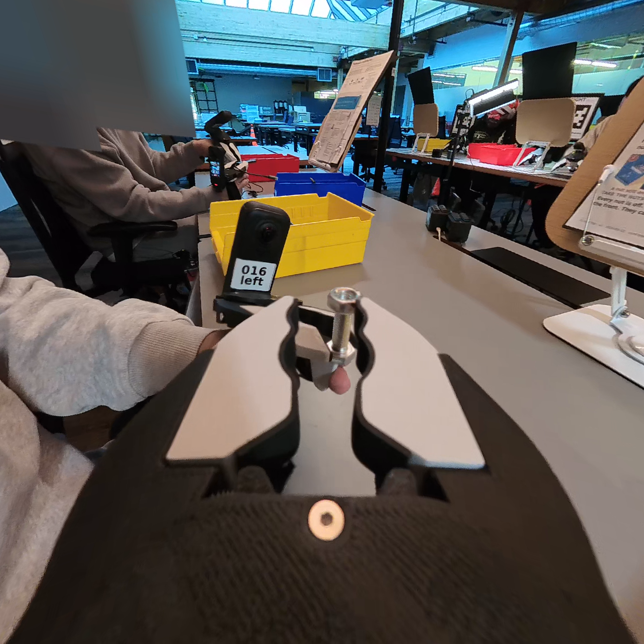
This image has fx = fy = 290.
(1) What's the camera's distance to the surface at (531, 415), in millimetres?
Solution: 309mm
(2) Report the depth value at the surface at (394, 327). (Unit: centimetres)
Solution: 10.7cm
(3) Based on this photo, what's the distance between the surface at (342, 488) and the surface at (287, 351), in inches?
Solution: 7.9in
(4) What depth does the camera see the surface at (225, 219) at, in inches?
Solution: 25.5in
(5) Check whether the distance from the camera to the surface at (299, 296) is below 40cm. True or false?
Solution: False
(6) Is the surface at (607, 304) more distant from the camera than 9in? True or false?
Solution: True
